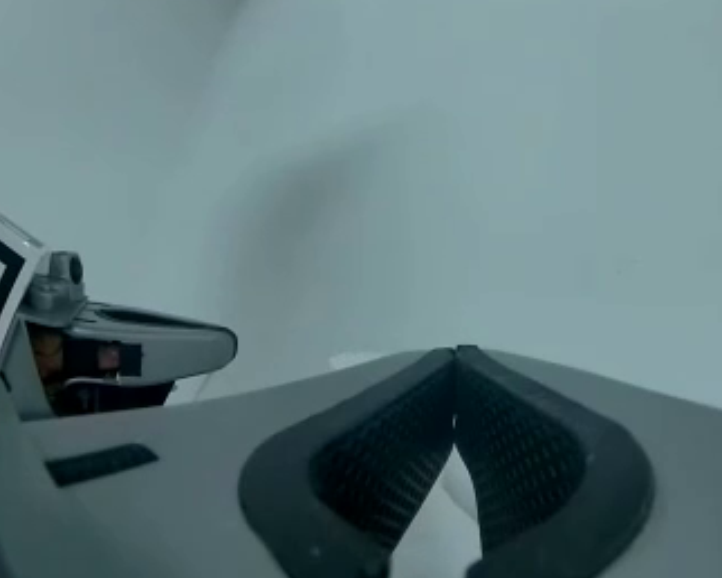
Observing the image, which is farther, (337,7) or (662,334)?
(337,7)

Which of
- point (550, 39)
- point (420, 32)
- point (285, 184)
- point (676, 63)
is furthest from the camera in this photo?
point (285, 184)

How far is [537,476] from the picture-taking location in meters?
0.074

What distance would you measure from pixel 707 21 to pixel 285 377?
404mm

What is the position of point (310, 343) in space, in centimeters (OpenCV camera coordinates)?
(-4.2, 4.6, 29.7)

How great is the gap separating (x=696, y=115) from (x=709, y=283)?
0.083 meters

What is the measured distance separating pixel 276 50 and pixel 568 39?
0.527 meters

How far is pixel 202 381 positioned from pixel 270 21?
688 mm

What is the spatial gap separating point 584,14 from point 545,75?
53mm

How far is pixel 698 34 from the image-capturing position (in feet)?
0.271

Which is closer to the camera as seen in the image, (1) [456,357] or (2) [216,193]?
(1) [456,357]

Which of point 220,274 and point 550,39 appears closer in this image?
point 550,39

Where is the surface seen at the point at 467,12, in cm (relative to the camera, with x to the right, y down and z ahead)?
(7.7, -22.2, 20.2)

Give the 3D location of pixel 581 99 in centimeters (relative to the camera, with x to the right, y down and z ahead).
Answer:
(11.9, -10.0, 13.7)

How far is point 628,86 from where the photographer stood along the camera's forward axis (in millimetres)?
116

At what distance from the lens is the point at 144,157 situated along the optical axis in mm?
937

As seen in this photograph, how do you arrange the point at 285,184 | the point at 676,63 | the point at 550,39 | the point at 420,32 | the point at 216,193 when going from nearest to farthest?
1. the point at 676,63
2. the point at 550,39
3. the point at 420,32
4. the point at 285,184
5. the point at 216,193

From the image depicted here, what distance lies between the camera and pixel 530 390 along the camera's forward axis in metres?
0.078

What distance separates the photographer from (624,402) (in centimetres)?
6.4

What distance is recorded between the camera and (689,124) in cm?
9.6

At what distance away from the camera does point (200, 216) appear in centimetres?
58.1

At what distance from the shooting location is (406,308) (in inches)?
8.73

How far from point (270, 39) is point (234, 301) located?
499mm
